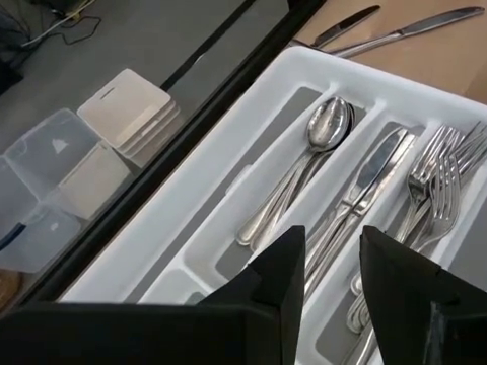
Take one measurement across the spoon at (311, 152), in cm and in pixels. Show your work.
True size ≈ 17.7 cm
Opposite edges: (251, 248), (344, 100)
Size in pixels = √((344 − 251)² + (248 − 100)²) = 175 px
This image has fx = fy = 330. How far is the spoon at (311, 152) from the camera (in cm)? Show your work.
Distance from the camera = focal length × true size / size in pixels = 330 × 17.7 / 175 = 33.4 cm
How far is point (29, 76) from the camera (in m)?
2.209
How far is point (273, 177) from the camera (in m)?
0.340
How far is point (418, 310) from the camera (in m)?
0.062
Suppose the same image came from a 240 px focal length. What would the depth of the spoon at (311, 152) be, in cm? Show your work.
Distance from the camera = focal length × true size / size in pixels = 240 × 17.7 / 175 = 24.3 cm
